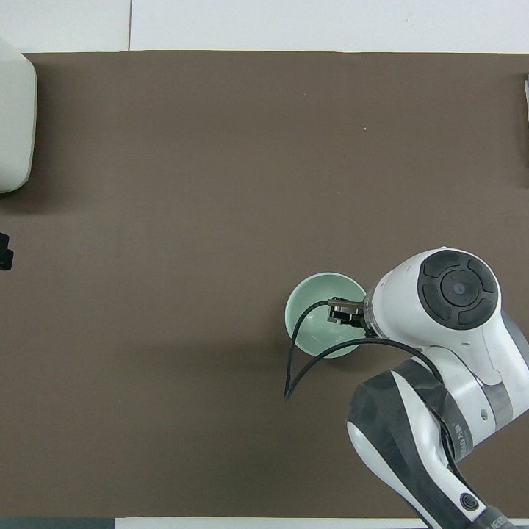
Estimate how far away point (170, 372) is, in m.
0.841
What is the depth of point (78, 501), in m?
0.810
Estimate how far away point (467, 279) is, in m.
0.419
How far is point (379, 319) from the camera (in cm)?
52.4
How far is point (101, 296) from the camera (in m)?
0.847
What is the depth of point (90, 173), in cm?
87.7
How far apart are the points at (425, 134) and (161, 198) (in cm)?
47.4
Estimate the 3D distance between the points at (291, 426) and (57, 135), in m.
0.648
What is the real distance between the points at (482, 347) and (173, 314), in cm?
58.4
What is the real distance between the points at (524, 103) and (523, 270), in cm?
29.4
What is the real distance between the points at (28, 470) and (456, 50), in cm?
101.7
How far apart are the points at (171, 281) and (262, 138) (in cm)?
29.4
